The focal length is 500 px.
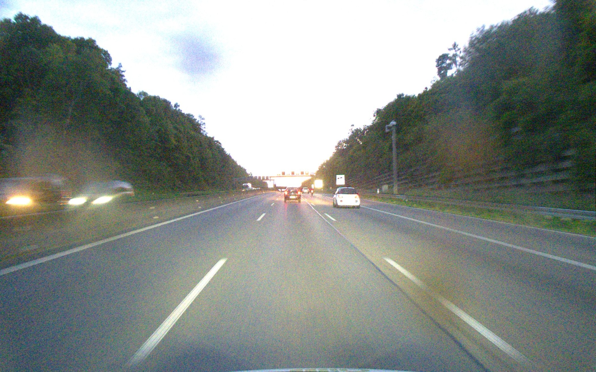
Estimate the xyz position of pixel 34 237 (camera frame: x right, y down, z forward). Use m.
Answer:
(-6.08, 1.18, 11.35)

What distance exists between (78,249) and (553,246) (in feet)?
39.1

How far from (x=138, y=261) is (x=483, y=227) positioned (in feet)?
44.6

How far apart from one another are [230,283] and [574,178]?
23453 mm

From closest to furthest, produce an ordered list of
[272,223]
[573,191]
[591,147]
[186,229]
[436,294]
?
[436,294] → [186,229] → [272,223] → [591,147] → [573,191]

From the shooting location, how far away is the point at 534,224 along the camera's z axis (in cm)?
2047

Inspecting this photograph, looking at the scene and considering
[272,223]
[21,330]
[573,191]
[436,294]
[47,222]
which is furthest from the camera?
[573,191]

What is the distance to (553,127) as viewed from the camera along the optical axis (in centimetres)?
2996

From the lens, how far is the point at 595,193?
2252 centimetres

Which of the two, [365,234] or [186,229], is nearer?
[365,234]

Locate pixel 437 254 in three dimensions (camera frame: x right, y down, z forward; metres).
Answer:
(3.07, 1.55, 11.46)

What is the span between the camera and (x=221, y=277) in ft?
27.7

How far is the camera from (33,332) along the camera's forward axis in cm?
534

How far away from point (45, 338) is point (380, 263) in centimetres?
648

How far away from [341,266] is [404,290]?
2.16 meters

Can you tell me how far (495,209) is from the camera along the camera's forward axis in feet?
85.7

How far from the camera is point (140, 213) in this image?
1953cm

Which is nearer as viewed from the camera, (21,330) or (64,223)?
(21,330)

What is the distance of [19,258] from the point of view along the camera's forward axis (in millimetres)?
10373

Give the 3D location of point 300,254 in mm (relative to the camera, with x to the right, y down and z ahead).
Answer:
(-56, 1533, 11239)

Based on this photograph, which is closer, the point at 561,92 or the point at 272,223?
the point at 272,223

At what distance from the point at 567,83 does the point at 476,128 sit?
1370 cm

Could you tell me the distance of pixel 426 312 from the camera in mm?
6158
